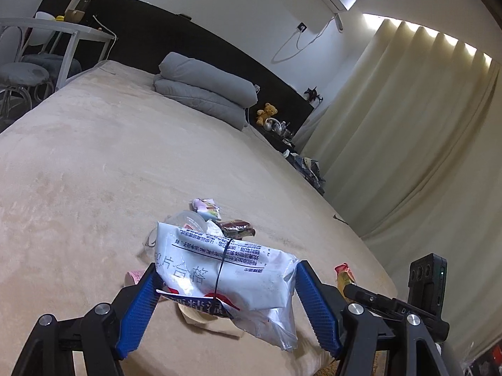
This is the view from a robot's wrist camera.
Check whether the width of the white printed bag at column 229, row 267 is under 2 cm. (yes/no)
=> no
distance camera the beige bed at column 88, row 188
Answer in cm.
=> 27.5 cm
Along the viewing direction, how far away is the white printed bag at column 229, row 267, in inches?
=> 3.8 in
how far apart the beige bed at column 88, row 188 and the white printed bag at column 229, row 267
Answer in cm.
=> 28.4 cm
